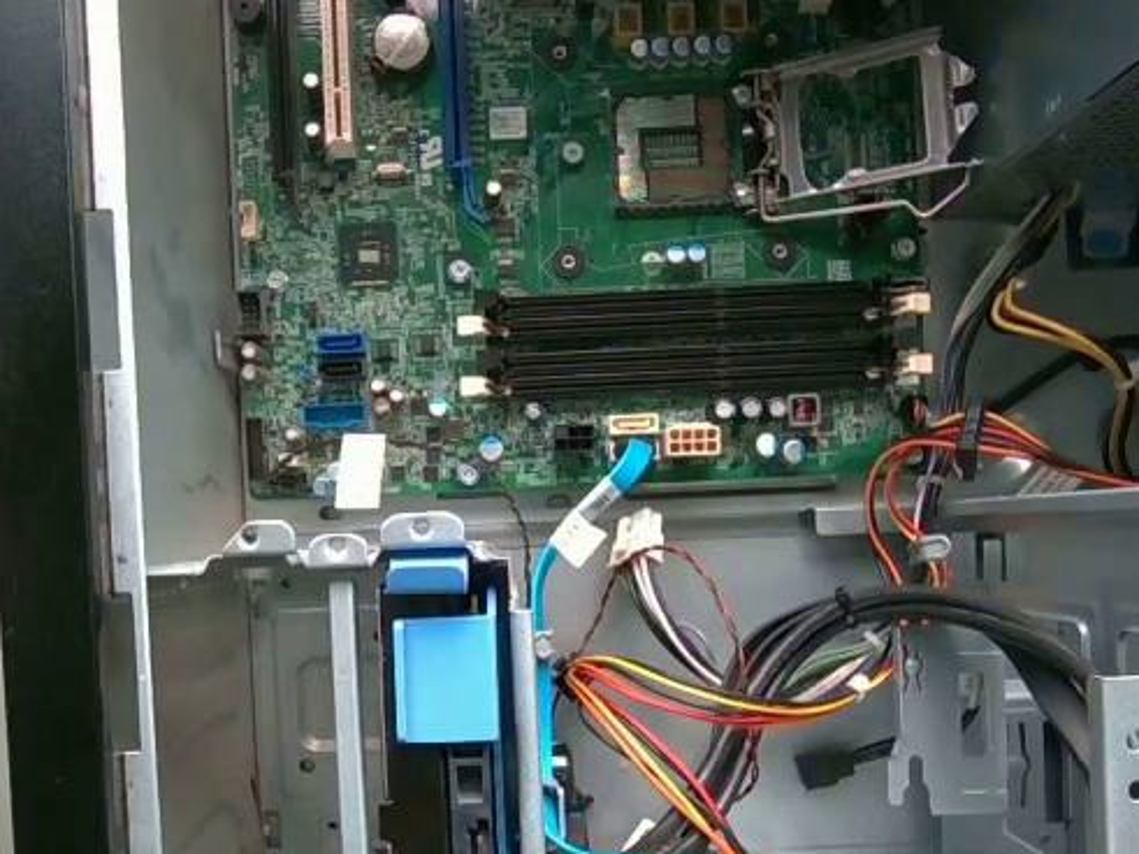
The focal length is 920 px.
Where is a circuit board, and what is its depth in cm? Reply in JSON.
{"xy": [592, 165], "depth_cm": 32.6}
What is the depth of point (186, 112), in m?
0.289
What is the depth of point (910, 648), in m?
0.284
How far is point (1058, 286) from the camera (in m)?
0.331
